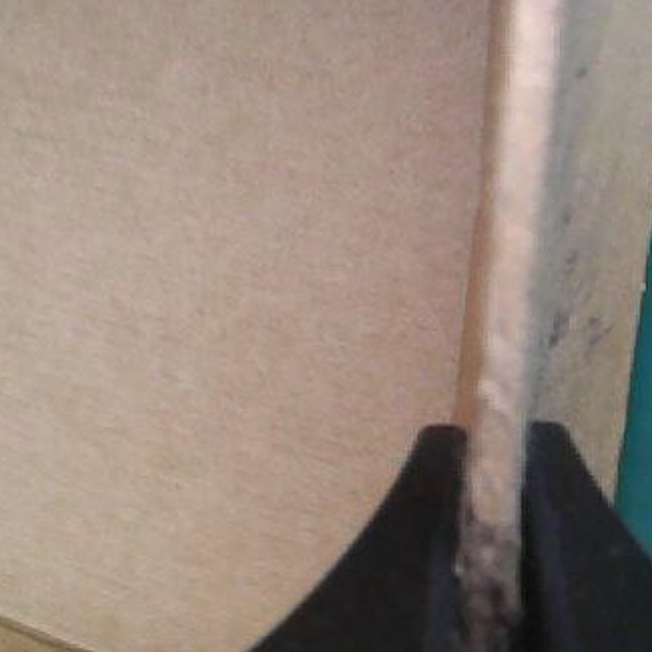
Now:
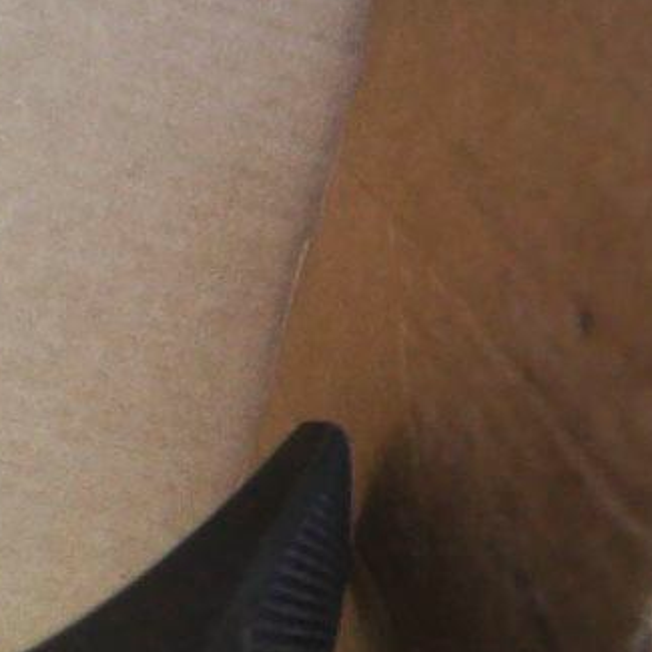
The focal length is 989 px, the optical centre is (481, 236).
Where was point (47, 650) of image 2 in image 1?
on the gripper
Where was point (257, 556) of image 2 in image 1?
on the gripper
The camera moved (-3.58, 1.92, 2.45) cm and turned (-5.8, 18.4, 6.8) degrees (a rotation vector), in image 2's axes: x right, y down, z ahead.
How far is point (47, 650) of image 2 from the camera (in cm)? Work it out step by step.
Match in image 1: it moves with the camera, so can't triangulate
Depth ≈ 7.2 cm
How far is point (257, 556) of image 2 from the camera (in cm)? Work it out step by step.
Match in image 1: it moves with the camera, so can't triangulate
Depth ≈ 8.7 cm
